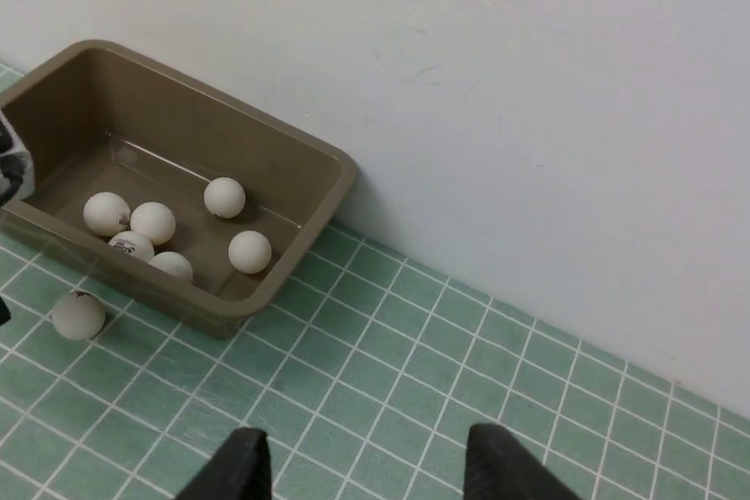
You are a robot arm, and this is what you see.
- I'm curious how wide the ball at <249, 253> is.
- About 3.8 centimetres
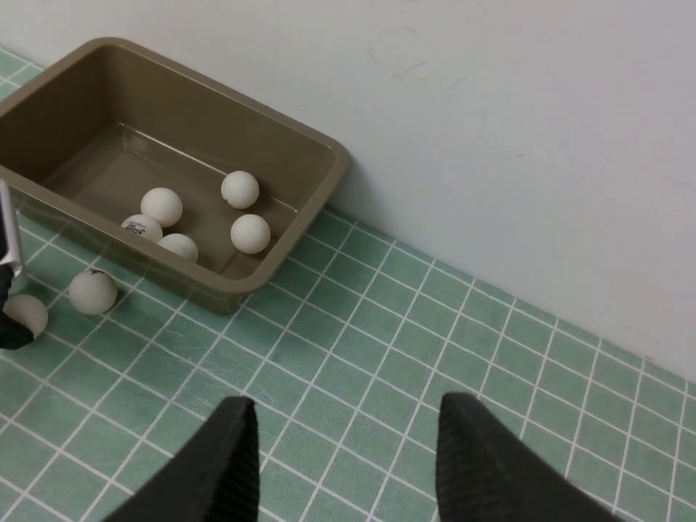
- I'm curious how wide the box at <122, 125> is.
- About 21.2 centimetres
